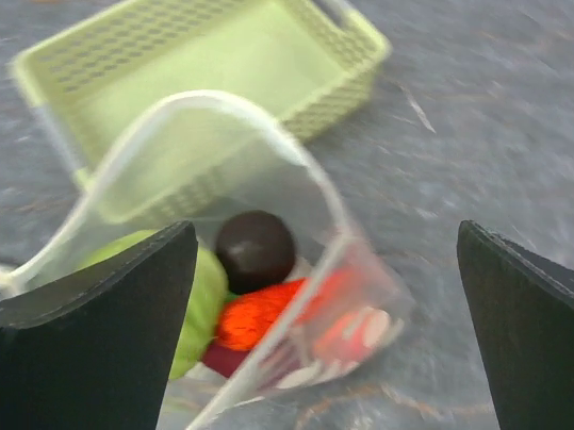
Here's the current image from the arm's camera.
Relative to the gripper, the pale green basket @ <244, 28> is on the left.
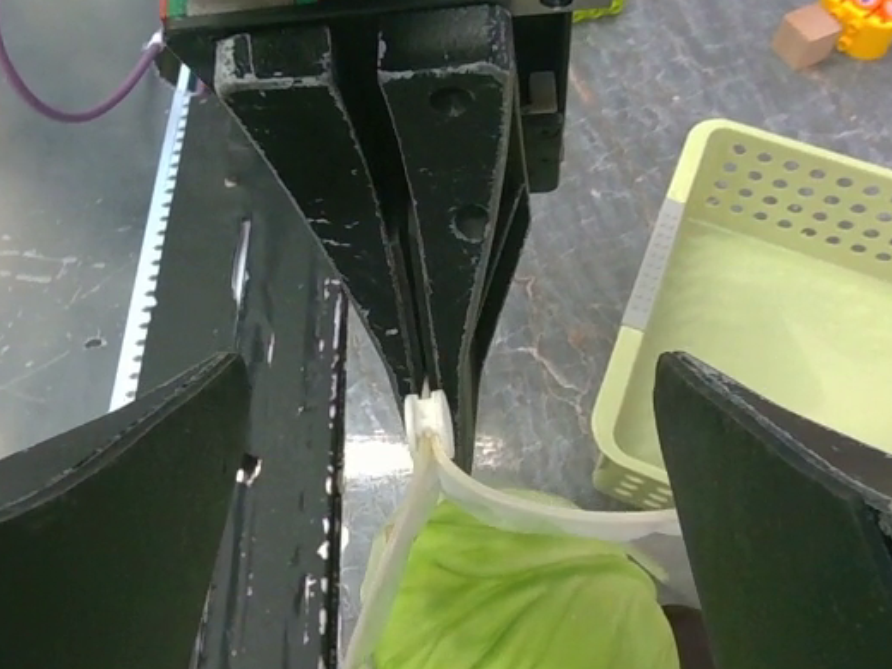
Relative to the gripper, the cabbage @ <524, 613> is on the right.
